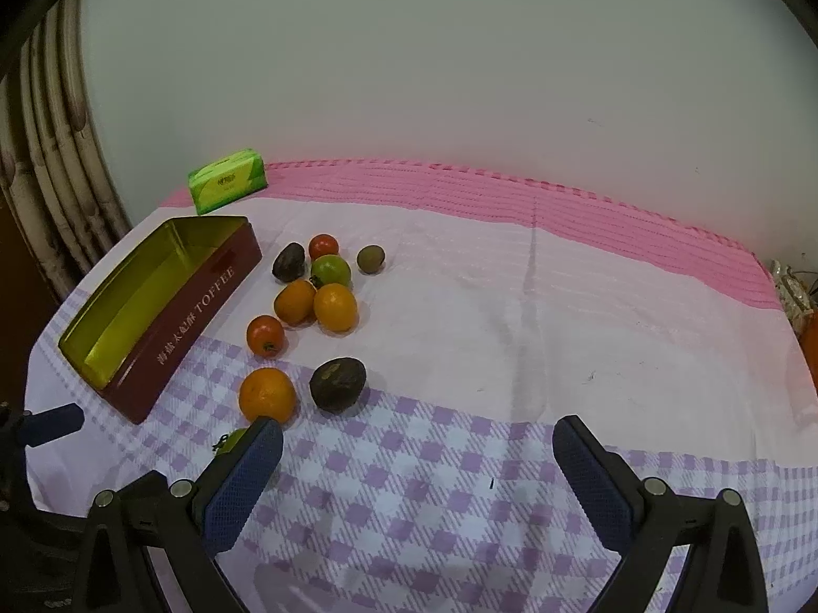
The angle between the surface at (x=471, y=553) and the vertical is 90°.
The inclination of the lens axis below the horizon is 45°.
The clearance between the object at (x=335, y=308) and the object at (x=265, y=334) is 2.8 cm.
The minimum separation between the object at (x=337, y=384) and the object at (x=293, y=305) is 5.7 cm.
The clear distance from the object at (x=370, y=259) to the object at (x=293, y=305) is 5.5 cm.
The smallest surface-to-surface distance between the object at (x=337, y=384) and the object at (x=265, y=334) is 4.5 cm.
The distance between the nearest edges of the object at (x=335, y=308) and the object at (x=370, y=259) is 4.8 cm.
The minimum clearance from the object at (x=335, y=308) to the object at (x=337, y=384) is 3.9 cm.
